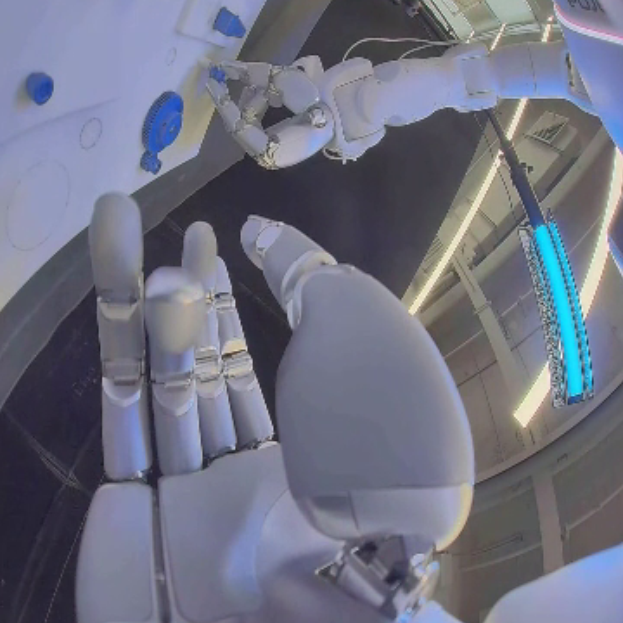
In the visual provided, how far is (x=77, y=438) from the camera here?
448 mm

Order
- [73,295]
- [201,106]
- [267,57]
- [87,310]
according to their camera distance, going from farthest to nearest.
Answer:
[87,310]
[267,57]
[201,106]
[73,295]

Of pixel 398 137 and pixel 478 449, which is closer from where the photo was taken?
pixel 398 137

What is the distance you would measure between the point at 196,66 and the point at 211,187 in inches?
28.45

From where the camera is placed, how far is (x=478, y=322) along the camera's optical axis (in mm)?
2240

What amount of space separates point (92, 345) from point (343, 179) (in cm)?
100.6

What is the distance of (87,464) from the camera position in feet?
1.537

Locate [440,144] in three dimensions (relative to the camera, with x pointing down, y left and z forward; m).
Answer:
(-0.529, -0.535, 0.794)

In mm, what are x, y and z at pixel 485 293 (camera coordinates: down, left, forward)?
(-146, -1837, 2137)

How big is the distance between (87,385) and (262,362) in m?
0.624

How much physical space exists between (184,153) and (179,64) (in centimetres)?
16.3

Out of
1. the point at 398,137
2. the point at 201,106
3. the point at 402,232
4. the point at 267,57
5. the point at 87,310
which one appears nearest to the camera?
the point at 201,106

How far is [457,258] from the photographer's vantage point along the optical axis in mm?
2491

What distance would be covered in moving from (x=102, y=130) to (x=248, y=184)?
0.779 metres

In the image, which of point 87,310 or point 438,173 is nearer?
point 87,310

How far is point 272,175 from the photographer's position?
0.846m

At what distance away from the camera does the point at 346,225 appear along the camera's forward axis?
3.146 ft

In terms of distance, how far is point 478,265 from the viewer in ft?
7.574

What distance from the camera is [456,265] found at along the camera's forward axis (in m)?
2.491

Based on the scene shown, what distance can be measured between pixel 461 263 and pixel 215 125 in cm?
281.0

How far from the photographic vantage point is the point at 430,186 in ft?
2.894

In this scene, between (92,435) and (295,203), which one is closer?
(92,435)

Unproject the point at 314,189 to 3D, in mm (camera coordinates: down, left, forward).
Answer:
(-382, -17, 880)
